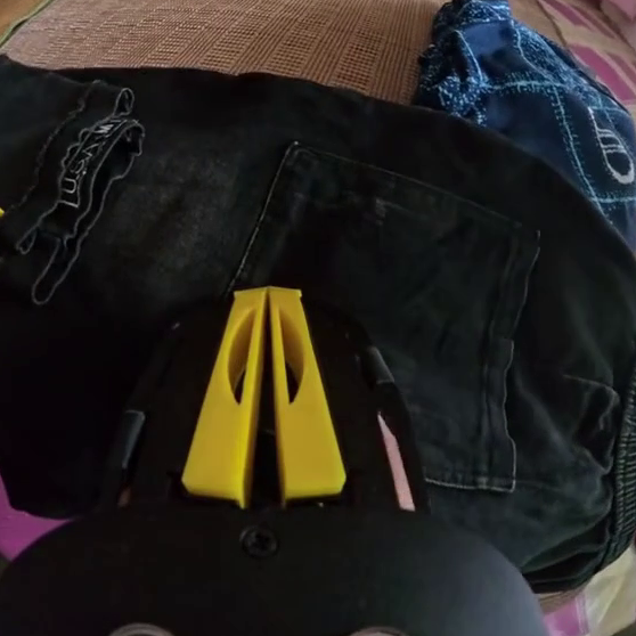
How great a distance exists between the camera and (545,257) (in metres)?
0.244

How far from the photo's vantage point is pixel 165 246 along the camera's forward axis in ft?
0.665

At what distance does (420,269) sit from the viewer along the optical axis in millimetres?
227

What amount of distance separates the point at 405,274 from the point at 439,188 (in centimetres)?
8.1

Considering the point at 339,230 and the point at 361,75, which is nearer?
the point at 339,230

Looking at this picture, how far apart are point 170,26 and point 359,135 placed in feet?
1.149

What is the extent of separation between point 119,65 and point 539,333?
0.538 m

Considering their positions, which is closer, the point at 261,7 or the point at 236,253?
the point at 236,253

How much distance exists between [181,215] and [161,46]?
30.7cm

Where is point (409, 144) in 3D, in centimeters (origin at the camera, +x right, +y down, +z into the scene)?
(8.0, -14.1, 24.2)

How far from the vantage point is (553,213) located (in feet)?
0.815

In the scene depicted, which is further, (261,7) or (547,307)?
(261,7)

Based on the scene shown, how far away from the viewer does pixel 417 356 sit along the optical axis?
8.46 inches

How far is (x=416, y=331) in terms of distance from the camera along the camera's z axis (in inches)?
8.57

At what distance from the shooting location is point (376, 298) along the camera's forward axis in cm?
21.6

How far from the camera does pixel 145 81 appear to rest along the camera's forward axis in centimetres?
24.7

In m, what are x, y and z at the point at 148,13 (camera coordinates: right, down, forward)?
(-0.244, -0.470, 0.310)

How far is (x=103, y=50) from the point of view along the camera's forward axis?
281 mm

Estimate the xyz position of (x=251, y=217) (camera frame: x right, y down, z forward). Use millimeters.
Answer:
(-47, -72, 219)

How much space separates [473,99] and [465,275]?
186mm

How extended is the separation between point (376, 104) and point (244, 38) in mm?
231
